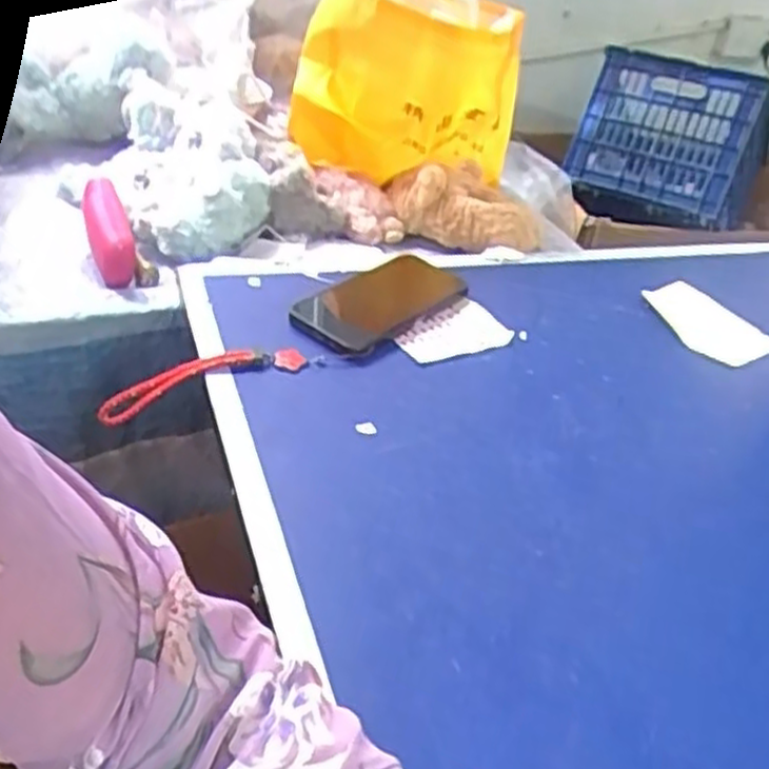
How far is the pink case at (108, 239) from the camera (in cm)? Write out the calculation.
Edge pixels: (94, 178), (124, 288)
True size ≈ 10.3 cm
Size in the image = √((124 - 94)² + (288 - 178)²) = 114 px
Focal length ≈ 820 px
Depth = focal length · true size / size in the image = 820 · 10.3 / 114 = 74.1 cm
